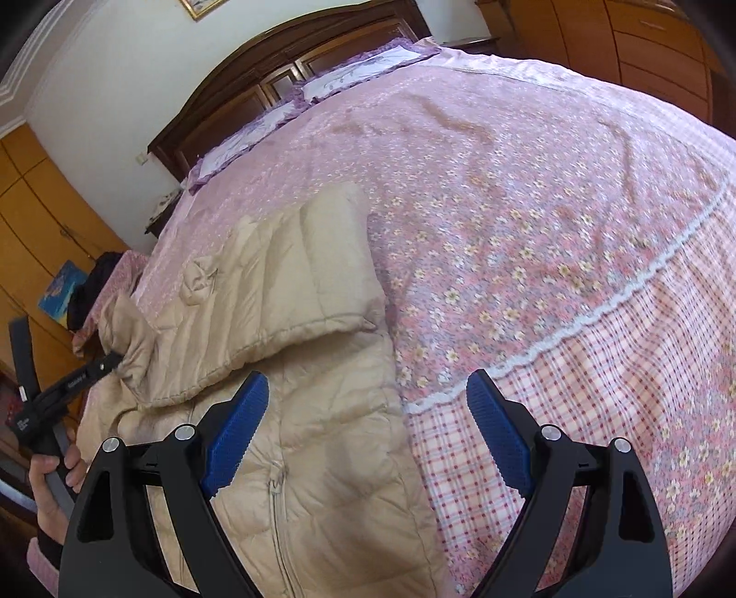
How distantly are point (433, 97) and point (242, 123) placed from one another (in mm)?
1439

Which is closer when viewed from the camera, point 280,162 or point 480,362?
point 480,362

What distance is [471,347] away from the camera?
16.5 cm

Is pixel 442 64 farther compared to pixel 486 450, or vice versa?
pixel 442 64

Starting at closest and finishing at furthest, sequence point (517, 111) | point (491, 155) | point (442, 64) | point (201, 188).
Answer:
point (491, 155) < point (517, 111) < point (442, 64) < point (201, 188)

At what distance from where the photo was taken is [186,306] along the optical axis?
35.9 cm

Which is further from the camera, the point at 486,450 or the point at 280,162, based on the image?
the point at 280,162

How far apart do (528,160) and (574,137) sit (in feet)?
0.318

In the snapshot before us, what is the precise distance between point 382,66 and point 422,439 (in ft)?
4.884

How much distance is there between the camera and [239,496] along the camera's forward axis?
5.82 inches

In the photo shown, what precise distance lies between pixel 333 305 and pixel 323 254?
0.054 meters

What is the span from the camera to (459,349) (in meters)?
0.168

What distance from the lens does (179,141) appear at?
4.586 feet

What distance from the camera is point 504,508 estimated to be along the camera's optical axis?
0.333 feet

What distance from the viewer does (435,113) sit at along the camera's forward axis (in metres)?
0.422

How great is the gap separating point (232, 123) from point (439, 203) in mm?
1771

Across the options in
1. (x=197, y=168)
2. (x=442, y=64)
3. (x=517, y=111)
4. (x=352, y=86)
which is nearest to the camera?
(x=517, y=111)

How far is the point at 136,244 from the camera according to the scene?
6.023 feet

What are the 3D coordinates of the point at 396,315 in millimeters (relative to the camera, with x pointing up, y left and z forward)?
(-10, -23, 205)

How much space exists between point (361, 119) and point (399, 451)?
0.688 m

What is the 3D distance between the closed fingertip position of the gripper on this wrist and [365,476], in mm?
55

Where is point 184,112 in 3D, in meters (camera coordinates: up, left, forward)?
(1.238, 1.183, 1.263)

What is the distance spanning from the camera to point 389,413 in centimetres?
14.8

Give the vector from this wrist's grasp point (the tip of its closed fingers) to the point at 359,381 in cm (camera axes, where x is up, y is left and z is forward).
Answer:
(-1.1, 0.4, 3.6)

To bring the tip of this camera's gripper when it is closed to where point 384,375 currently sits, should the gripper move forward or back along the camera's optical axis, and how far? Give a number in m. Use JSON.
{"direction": "forward", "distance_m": 0.035}

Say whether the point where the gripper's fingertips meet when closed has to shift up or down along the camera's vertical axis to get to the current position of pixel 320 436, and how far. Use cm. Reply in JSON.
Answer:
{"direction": "down", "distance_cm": 4.4}

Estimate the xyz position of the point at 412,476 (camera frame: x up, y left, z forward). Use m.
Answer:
(-0.088, -0.024, 0.122)
